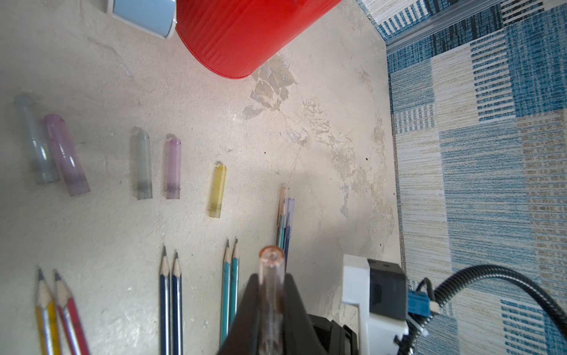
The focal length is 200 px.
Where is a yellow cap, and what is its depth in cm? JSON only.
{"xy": [218, 191], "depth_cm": 18.9}
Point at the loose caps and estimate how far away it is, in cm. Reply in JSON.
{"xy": [63, 153], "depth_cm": 12.5}
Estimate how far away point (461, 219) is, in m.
0.521
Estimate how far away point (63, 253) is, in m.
0.122
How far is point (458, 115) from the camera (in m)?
0.533
